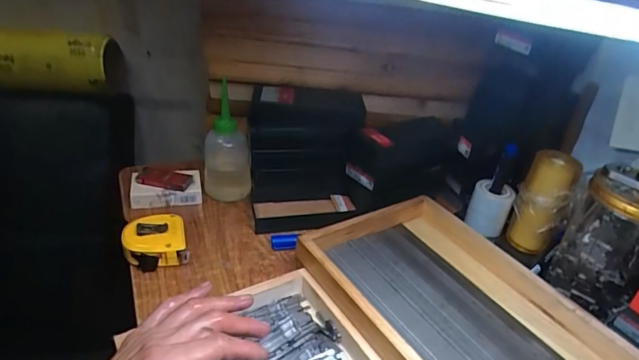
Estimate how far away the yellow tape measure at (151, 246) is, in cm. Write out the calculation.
Opposite edges: (122, 250), (185, 236)
Actual span ~ 7.5 cm
Span in pixels = sqrt((185 - 122)**2 + (250 - 236)**2) = 65 px
Focal length ~ 440 px
Distance = focal length * actual span / span in pixels = 440 * 7.5 / 65 = 50.8 cm
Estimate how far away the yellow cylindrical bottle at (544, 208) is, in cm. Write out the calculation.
Opposite edges: (559, 151), (527, 253)
Actual span ~ 13.8 cm
Span in pixels = sqrt((559 - 527)**2 + (253 - 151)**2) = 107 px
Distance = focal length * actual span / span in pixels = 440 * 13.8 / 107 = 56.7 cm
